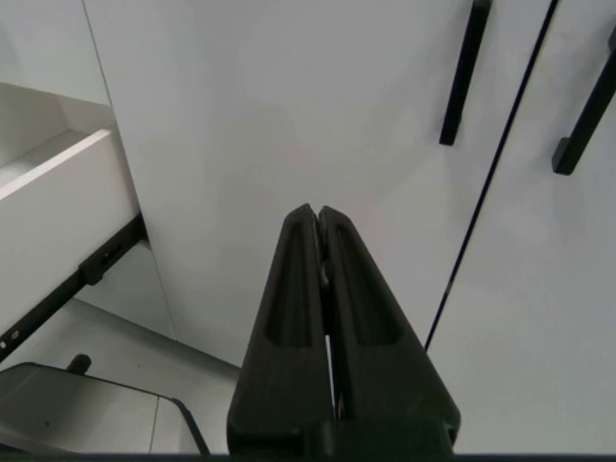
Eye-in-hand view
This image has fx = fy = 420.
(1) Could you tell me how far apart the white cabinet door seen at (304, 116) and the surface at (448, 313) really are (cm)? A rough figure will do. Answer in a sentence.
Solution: The surface at (448, 313) lies at a distance from the white cabinet door seen at (304, 116) of about 25 centimeters.
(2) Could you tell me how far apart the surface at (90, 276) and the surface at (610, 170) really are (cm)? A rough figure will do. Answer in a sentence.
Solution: The surface at (610, 170) lies at a distance from the surface at (90, 276) of about 54 centimeters.
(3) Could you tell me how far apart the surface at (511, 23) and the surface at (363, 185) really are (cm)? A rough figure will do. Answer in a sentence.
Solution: The surface at (363, 185) lies at a distance from the surface at (511, 23) of about 17 centimeters.
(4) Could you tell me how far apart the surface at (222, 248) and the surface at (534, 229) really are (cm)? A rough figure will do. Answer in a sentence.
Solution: The surface at (534, 229) lies at a distance from the surface at (222, 248) of about 34 centimeters.
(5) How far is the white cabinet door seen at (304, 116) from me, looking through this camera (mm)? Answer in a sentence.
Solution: The estimated depth of the white cabinet door seen at (304, 116) from the camera is 363 millimeters.
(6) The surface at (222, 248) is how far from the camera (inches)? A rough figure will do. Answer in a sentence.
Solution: The surface at (222, 248) appears at a camera distance of 20 inches.
